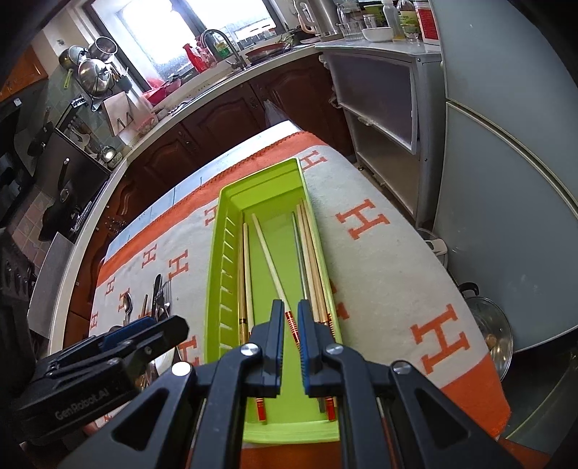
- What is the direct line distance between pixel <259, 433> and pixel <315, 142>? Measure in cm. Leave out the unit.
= 41.4
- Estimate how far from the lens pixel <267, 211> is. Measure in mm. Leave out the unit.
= 297
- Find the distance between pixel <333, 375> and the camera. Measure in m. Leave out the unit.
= 0.069
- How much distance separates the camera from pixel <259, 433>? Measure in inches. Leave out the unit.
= 5.0
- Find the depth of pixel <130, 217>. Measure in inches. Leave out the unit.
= 30.9
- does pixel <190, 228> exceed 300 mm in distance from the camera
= yes
